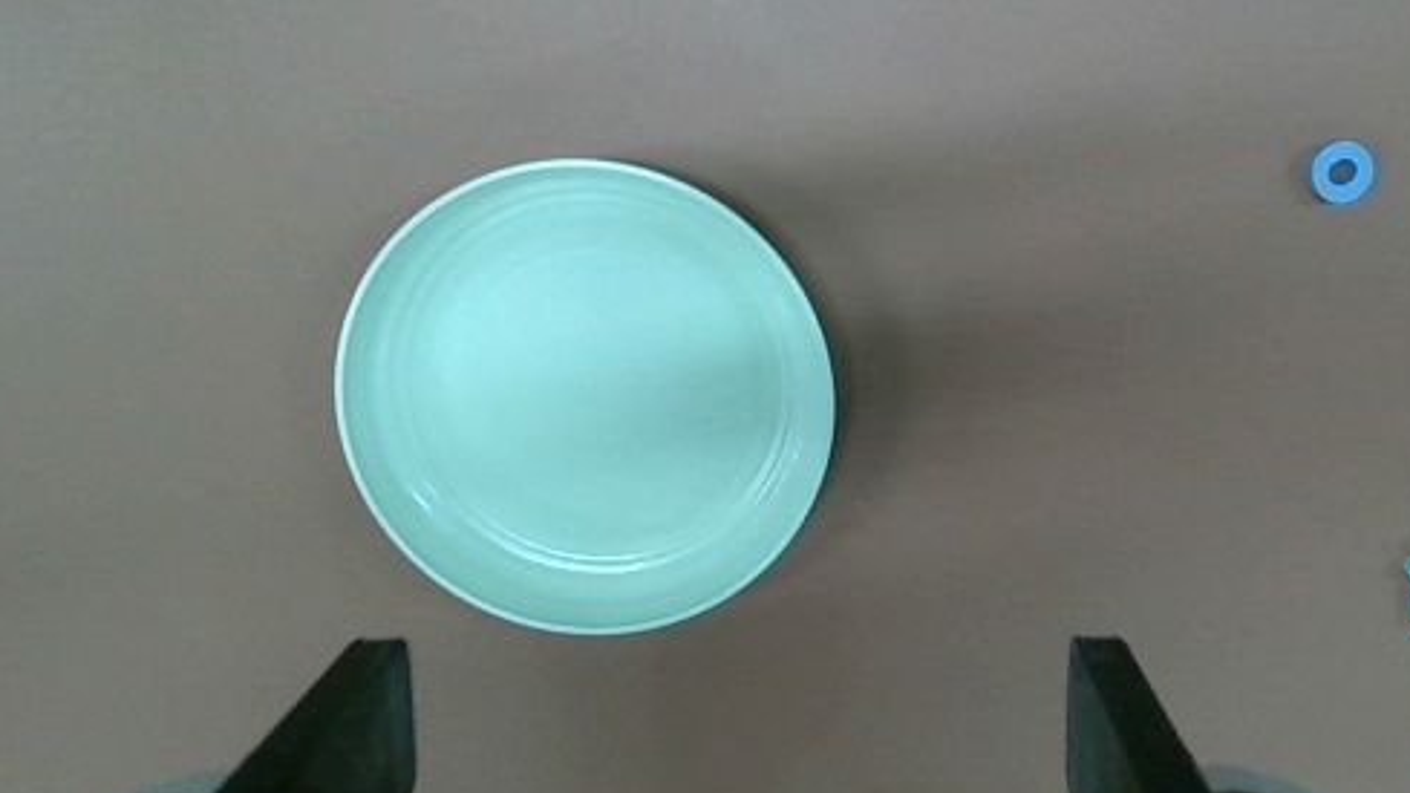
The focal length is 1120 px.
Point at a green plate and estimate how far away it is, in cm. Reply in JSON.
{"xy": [589, 393], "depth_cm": 46.5}
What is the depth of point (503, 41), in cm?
44.2
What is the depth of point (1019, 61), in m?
0.442
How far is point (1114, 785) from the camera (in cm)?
12.5
